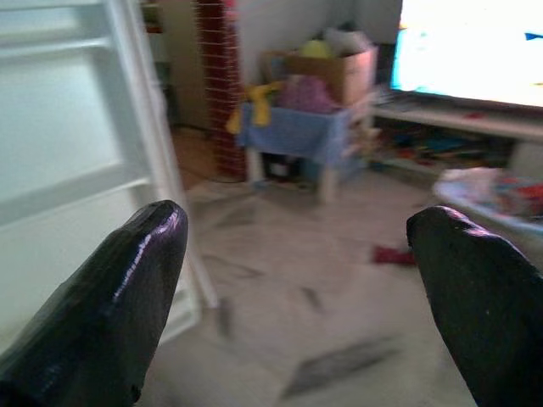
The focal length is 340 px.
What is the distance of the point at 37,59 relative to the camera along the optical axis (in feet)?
1.406

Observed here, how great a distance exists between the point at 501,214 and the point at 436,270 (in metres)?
1.392

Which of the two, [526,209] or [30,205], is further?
[526,209]

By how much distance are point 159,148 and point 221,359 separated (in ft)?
2.198

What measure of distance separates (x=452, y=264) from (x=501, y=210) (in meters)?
1.400

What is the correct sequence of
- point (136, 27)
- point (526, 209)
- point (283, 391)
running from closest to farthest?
1. point (136, 27)
2. point (283, 391)
3. point (526, 209)

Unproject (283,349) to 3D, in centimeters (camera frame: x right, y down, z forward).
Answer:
(3.6, 41.7, 96.4)

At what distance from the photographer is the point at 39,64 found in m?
0.434

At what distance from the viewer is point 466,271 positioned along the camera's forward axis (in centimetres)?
7.5

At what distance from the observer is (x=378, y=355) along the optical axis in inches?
36.91

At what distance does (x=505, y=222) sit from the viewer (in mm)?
865

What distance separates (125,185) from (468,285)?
1.683 ft

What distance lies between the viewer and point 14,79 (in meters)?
0.426

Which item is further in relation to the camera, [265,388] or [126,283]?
[265,388]

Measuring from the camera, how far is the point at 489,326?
6.9cm

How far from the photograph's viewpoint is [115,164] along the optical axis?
1.796 ft

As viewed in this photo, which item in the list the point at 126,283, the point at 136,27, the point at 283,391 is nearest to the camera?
the point at 126,283

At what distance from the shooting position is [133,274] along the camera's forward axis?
67 mm

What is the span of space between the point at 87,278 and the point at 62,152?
0.519 metres

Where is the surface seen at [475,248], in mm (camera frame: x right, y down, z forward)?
(44, 10, 74)

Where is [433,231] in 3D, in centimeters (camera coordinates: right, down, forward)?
(4.2, 0.8, 9.0)

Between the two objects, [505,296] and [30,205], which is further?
[30,205]

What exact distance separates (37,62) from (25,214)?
0.195 m
